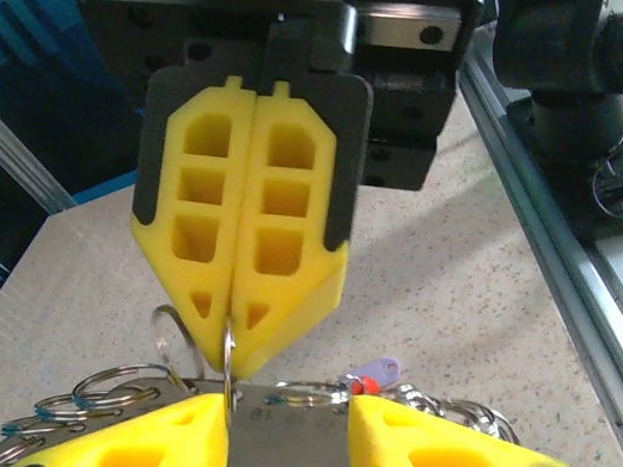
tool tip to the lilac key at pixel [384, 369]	26 centimeters
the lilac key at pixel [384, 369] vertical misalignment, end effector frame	16 centimeters down
